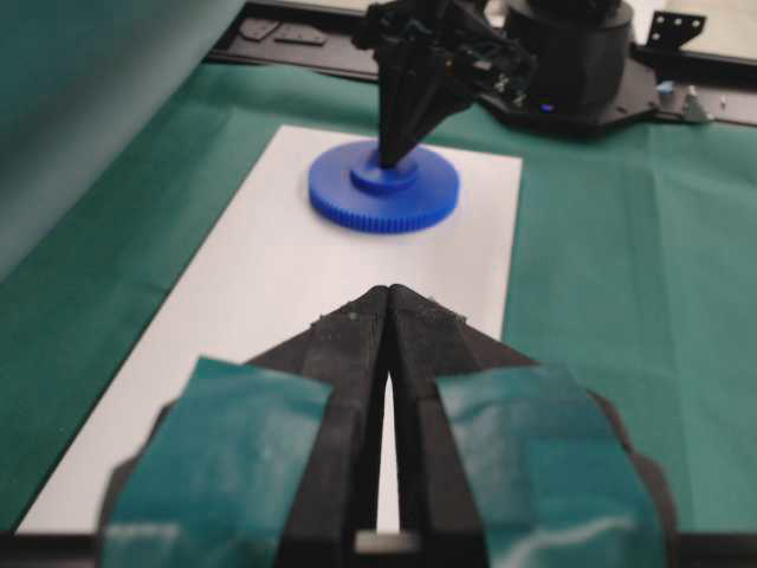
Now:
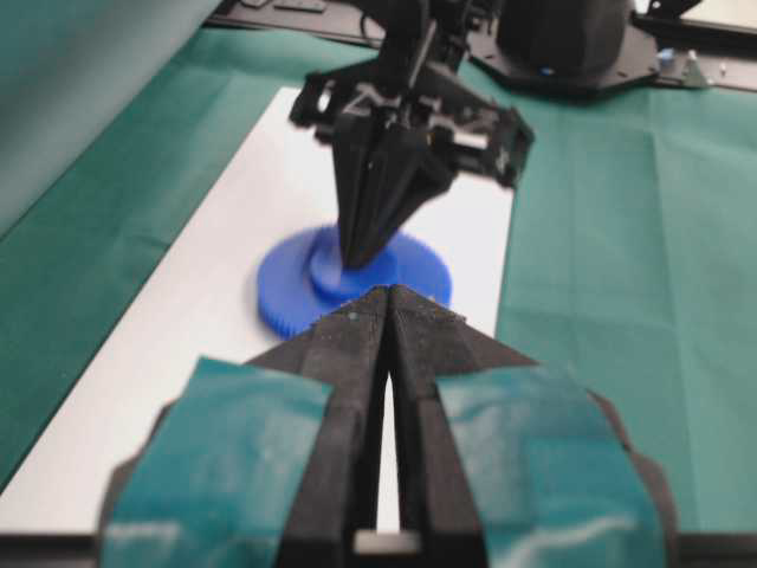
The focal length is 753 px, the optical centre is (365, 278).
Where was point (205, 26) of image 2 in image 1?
[205, 62]
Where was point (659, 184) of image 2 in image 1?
[659, 223]
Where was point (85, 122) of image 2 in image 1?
[86, 163]
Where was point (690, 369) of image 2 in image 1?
[690, 419]
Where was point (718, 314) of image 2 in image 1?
[718, 360]
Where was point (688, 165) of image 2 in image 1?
[688, 203]
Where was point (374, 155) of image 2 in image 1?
moved
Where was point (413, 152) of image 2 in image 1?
moved
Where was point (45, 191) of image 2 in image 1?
[46, 234]
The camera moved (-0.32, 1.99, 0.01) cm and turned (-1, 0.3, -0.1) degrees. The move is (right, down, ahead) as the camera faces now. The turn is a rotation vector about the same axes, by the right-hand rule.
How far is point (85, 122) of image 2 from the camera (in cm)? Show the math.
Same point in image 1: (86, 163)
Lens distortion: small
With the camera's turn undone = (86, 163) rotated by (1, -0.3, 0.1) degrees = (81, 149)
Disparity in y = 149 - 122 = 27 px
Pixels from centre = 149 - 278 = -129 px
Depth = (focal length * move down - pixels from centre * move ahead) / disparity = (753 * 1.99 - (-129) * 0.01) / 27 = (1498.47 - (-1.29)) / 27 = 1499.76 / 27 = 55.5 cm
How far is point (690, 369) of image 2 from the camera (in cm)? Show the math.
Same point in image 1: (690, 419)
Lens distortion: small
With the camera's turn undone = (690, 419) rotated by (1, -0.3, 0.1) degrees = (684, 406)
Disparity in y = 406 - 369 = 37 px
Pixels from centre = 406 - 278 = 128 px
Depth = (focal length * move down - pixels from centre * move ahead) / disparity = (753 * 1.99 - 128 * 0.01) / 37 = (1498.47 - 1.28) / 37 = 1497.19 / 37 = 40.5 cm
